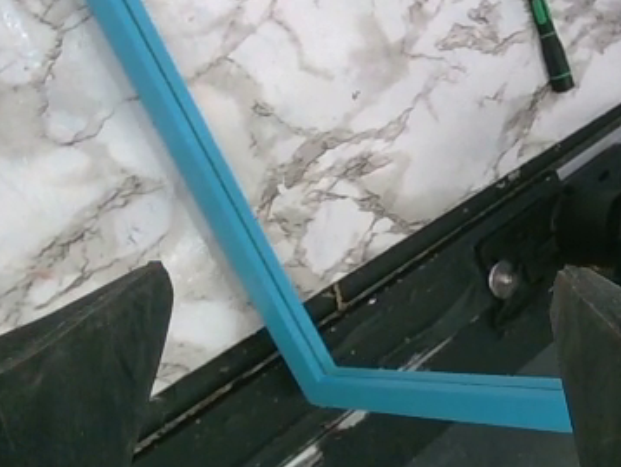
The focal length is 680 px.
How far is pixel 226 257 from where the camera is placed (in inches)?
16.34

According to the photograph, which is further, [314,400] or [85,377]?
[314,400]

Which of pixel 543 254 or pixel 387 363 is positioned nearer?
pixel 387 363

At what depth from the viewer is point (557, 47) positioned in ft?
1.727

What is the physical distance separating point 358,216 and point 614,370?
0.360 metres

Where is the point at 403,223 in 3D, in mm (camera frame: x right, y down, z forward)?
(66, -8, 480)

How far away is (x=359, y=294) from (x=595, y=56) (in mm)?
307

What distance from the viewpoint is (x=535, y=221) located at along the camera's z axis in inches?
20.91

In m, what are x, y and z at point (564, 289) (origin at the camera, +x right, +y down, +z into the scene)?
(0.052, 0.011, 0.134)

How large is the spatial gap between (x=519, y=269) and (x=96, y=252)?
31.4cm

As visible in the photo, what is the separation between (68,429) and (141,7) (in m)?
0.292

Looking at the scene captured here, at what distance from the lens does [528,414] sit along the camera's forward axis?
0.298 m

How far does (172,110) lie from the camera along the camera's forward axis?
369 mm

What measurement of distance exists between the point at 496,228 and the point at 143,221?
0.269 m

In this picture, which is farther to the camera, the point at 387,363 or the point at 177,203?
the point at 387,363

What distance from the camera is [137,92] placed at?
38.3 cm

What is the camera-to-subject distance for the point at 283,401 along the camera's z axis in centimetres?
44.6

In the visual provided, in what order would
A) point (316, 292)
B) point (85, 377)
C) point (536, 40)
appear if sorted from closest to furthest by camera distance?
point (85, 377)
point (316, 292)
point (536, 40)

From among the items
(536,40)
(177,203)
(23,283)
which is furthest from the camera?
(536,40)

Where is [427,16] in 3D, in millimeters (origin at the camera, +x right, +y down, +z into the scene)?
(85, -157, 479)

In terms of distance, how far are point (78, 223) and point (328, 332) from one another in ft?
0.566

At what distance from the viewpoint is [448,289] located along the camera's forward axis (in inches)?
19.84

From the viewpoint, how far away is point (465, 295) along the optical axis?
0.511 meters
